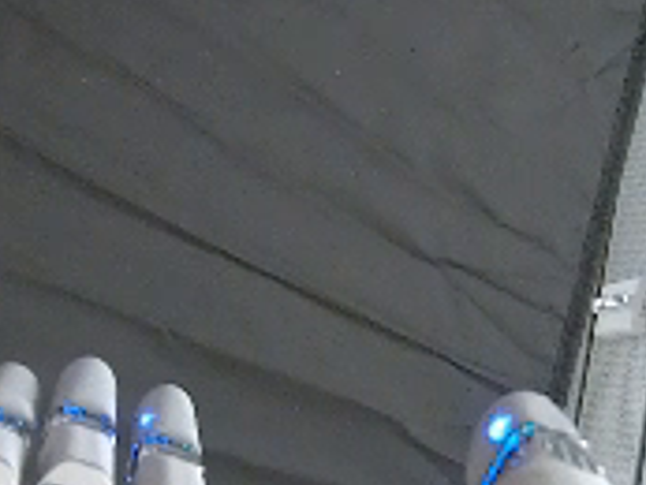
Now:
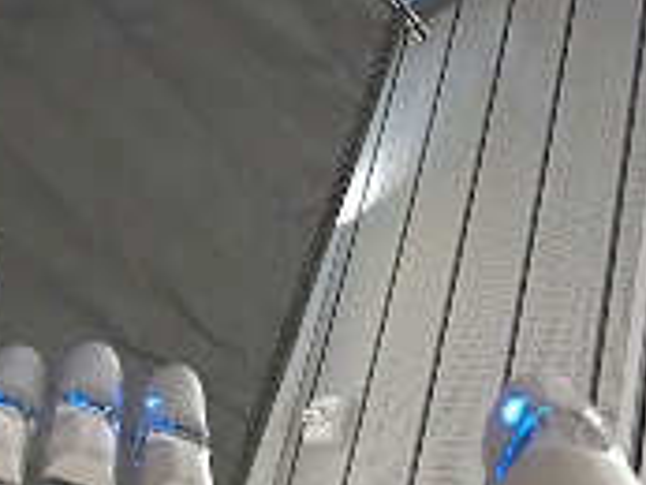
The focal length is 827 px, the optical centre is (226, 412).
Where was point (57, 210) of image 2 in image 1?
[335, 120]
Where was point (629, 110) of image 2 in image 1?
out of view
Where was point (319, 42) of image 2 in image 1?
out of view
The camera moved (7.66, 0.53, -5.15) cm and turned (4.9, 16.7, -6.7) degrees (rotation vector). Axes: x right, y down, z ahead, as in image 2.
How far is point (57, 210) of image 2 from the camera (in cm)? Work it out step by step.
Same point in image 1: (335, 120)
Lens distortion: small, but non-square pixels can throw off triangulation
Depth by eye ≈ 93.1 cm
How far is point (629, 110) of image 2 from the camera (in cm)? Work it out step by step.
Same point in image 1: out of view, so can't triangulate
Depth by eye ≈ 188.8 cm
